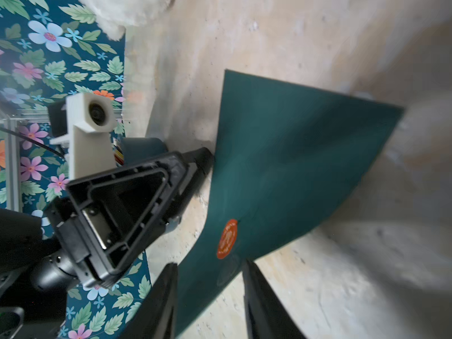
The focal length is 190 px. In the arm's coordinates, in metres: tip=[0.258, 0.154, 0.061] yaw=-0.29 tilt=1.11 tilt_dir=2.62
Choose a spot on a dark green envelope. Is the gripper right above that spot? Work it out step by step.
Dark green envelope: pixel (302, 139)
Where the gripper would land: (278, 244)
Gap right in the image ≈ 0.009 m
Gap up in the image ≈ 0.061 m
Image right, in the arm's axes = (cos(yaw), sin(yaw)) = (cos(-0.29), sin(-0.29)) = (0.958, -0.286)
Image up, in the arm's axes = (-sin(yaw), cos(yaw)) = (0.286, 0.958)
Move = gap right × image right + gap up × image up = 0.009 × (0.958, -0.286) + 0.061 × (0.286, 0.958) = (0.026, 0.056) m
Target = tip + move = (0.258, 0.154) + (0.026, 0.056) = (0.284, 0.210) m
Distance to move = √(0.026² + 0.056²) = 0.062 m
Lined up (within 0.02 m)? 0.062 ≥ 0.02, so no
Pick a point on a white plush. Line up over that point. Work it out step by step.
White plush: pixel (117, 13)
Where the gripper would land: (278, 244)
Gap right in the image ≈ -0.162 m
Gap up in the image ≈ 0.160 m
Image right, in the arm's axes = (cos(yaw), sin(yaw)) = (cos(-0.29), sin(-0.29)) = (0.958, -0.286)
Image up, in the arm's axes = (-sin(yaw), cos(yaw)) = (0.286, 0.958)
Move = gap right × image right + gap up × image up = -0.162 × (0.958, -0.286) + 0.160 × (0.286, 0.958) = (-0.109, 0.200) m
Target = tip + move = (0.258, 0.154) + (-0.109, 0.200) = (0.149, 0.354) m
Distance to move = √((-0.109)² + 0.200²) = 0.228 m
Lined up before moving (within 0.02 m)? 0.228 ≥ 0.02, so no
